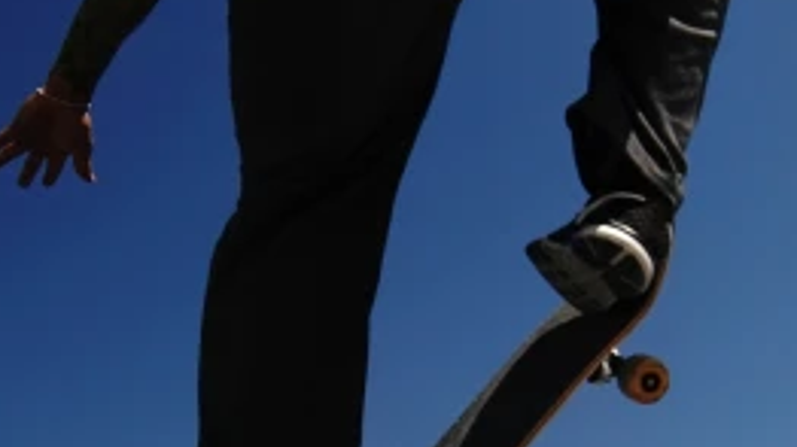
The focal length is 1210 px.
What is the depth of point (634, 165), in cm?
144.2
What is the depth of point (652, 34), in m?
1.55
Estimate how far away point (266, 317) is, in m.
1.47
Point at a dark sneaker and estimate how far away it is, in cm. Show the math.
Pixel: (606, 253)
Endpoints: (549, 281), (670, 220)
Span in pixels = √((670 - 549)² + (281 - 220)²) = 136 px
Actual span ≈ 15.4 cm
Depth = focal length × actual span / span in pixels = 1210 × 15.4 / 136 = 137.0 cm
